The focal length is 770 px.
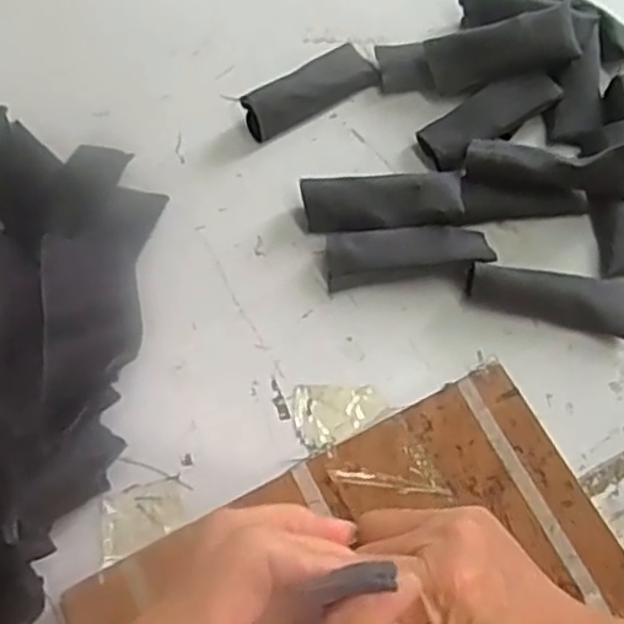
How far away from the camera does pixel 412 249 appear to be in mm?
480

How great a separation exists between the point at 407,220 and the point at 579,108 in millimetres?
157

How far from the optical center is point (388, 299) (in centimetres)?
49.6

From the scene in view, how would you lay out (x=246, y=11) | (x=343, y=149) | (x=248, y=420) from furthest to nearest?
(x=246, y=11) > (x=343, y=149) > (x=248, y=420)

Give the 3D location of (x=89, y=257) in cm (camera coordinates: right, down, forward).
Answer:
(-13.8, -3.4, 49.1)

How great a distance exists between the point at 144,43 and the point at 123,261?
8.07 inches

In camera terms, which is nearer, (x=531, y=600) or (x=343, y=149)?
(x=531, y=600)

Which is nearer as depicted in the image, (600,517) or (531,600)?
(531,600)

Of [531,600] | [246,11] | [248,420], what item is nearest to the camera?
[531,600]

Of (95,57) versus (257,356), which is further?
(95,57)

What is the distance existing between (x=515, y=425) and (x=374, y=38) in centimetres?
32.5

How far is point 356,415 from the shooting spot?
1.516 feet

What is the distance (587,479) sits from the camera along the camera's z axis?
43.9 centimetres

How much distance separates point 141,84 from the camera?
0.583 metres

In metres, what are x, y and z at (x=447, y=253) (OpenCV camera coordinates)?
(0.085, -0.037, 0.476)

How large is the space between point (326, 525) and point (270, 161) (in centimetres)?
33.6

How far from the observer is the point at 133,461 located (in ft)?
1.499

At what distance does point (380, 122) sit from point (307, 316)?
16.3 cm

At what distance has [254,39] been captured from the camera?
0.595 metres

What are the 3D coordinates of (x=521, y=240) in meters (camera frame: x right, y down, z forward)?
(0.142, -0.049, 0.508)

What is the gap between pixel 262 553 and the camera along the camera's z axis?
21.7 centimetres

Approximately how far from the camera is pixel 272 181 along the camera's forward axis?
0.538 m

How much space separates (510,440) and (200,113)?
320mm
